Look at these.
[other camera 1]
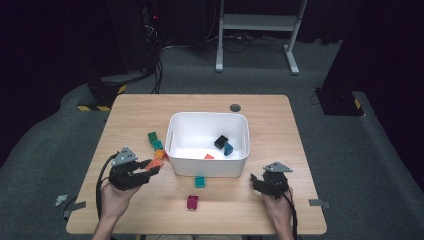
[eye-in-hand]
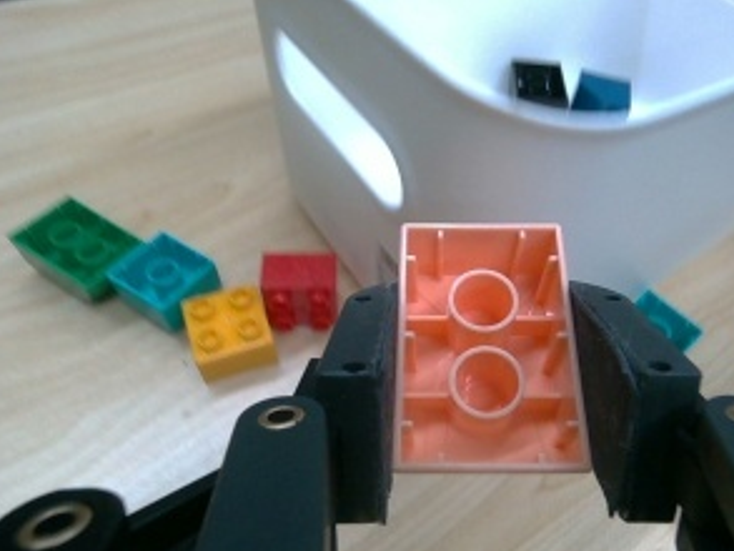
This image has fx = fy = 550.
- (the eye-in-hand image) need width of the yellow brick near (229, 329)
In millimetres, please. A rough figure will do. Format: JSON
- {"result_mm": 31}
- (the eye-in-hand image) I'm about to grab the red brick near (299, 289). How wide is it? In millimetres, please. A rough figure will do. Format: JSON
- {"result_mm": 30}
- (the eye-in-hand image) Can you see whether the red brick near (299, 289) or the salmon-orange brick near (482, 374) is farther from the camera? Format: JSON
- {"result": "red brick"}
